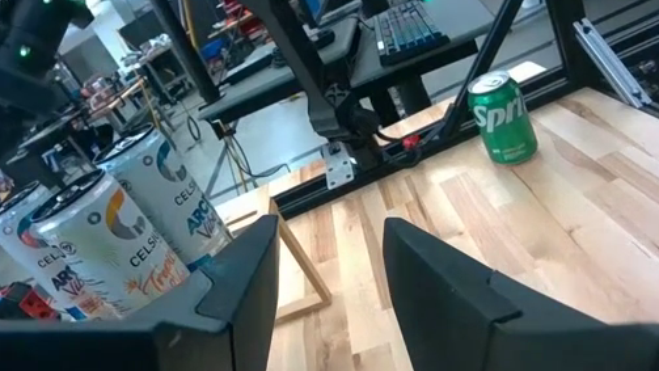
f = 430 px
Judging from the image, the green can at pixel (497, 104) is about 13.0 centimetres long.
Comparing how far the green can at pixel (497, 104) and the silver can at pixel (89, 220) are from the camera, the nearer is the silver can.
The silver can at pixel (89, 220) lies at a distance from the green can at pixel (497, 104) of about 50.3 centimetres.
